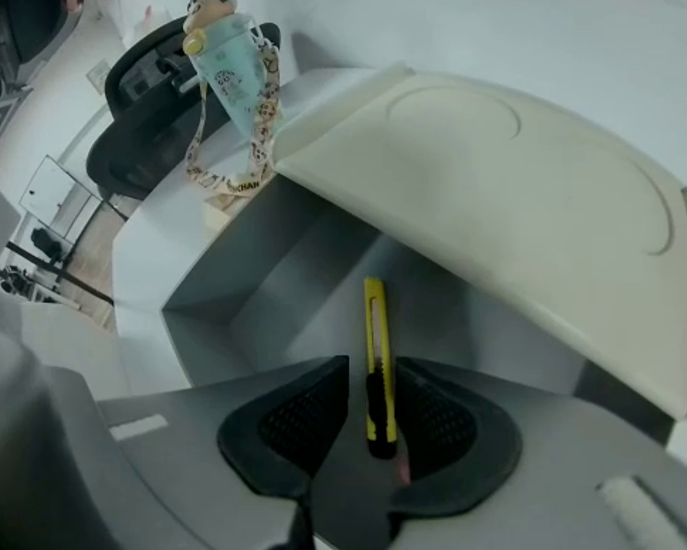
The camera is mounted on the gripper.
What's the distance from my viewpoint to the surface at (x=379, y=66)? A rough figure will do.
Seen from the camera, the surface at (x=379, y=66) lies at a depth of 0.30 metres.
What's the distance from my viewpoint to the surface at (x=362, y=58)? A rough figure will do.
Seen from the camera, the surface at (x=362, y=58) lies at a depth of 0.31 metres.
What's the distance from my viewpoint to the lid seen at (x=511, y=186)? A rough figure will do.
Seen from the camera, the lid seen at (x=511, y=186) lies at a depth of 0.07 metres.
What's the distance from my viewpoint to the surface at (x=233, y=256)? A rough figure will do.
Seen from the camera, the surface at (x=233, y=256) lies at a depth of 0.13 metres.
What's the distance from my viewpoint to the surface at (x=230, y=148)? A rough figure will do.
Seen from the camera, the surface at (x=230, y=148) lies at a depth of 0.29 metres.
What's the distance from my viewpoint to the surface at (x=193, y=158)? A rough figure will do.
Seen from the camera, the surface at (x=193, y=158) lies at a depth of 0.28 metres.
